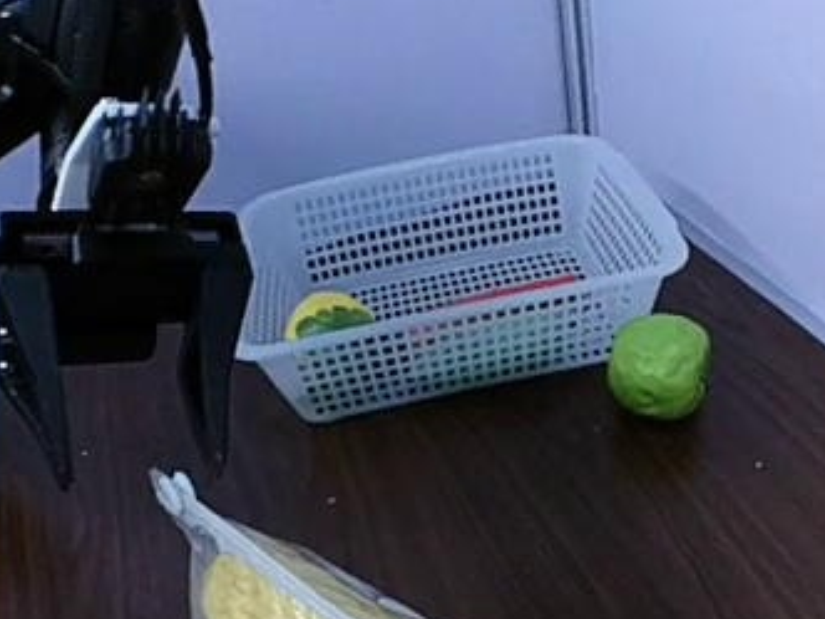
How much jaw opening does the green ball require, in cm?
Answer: 7
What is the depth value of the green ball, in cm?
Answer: 58
